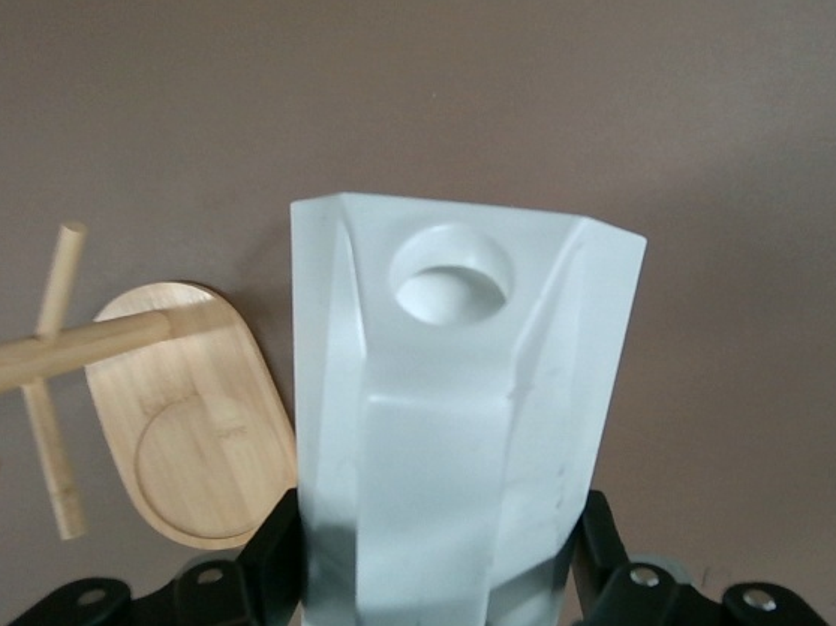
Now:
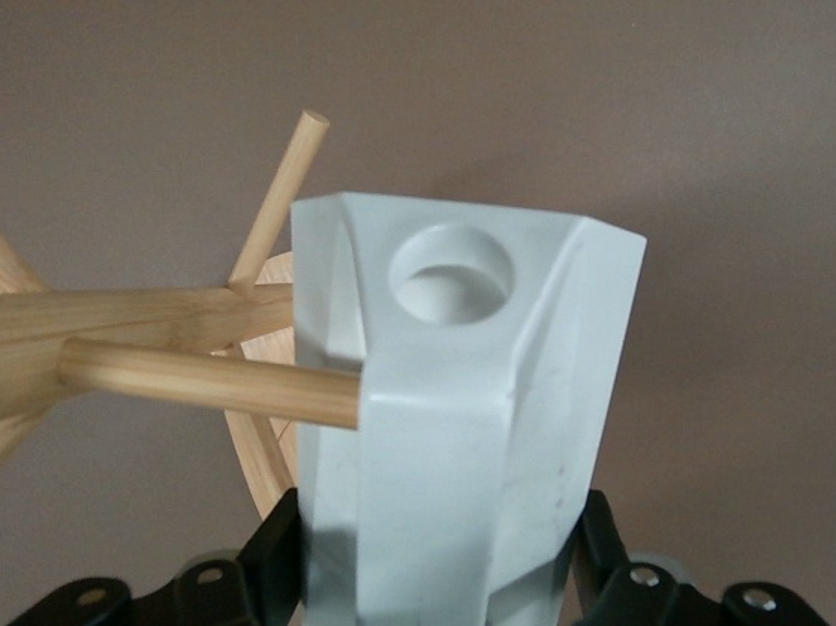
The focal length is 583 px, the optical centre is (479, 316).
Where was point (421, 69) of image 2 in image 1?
[254, 133]
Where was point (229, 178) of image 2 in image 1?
[100, 224]
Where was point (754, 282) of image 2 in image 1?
hidden
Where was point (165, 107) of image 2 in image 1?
[45, 165]
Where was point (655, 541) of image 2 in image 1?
hidden
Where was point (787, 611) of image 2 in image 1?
on the gripper
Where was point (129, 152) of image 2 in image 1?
[17, 202]
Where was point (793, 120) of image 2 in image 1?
[575, 173]
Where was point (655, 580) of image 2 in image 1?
on the gripper
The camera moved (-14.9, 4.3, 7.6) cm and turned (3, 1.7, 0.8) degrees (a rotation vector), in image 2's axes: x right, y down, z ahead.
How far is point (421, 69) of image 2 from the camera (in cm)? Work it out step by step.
In image 1: (254, 133)
Lens distortion: small
Corrected for the turn = (254, 133) rotated by (-3, -1.7, -0.8) degrees = (235, 167)
Parallax in x = 235 - 421 = -186 px
Pixels from centre = 235 - 479 = -244 px
Depth = (focal length * move right - pixels from centre * move ahead) / parallax = (583 * (-14.9) - (-244) * 7.6) / (-186) = (-8686.7 - (-1854.4)) / (-186) = -6832.3 / (-186) = 36.7 cm
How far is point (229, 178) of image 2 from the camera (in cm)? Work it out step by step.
In image 1: (100, 224)
Lens distortion: small
Corrected for the turn = (100, 224) rotated by (-3, -1.7, -0.8) degrees = (77, 259)
Parallax in x = 77 - 229 = -152 px
Pixels from centre = 77 - 479 = -402 px
Depth = (focal length * move right - pixels from centre * move ahead) / parallax = (583 * (-14.9) - (-402) * 7.6) / (-152) = (-8686.7 - (-3055.2)) / (-152) = -5631.5 / (-152) = 37.0 cm
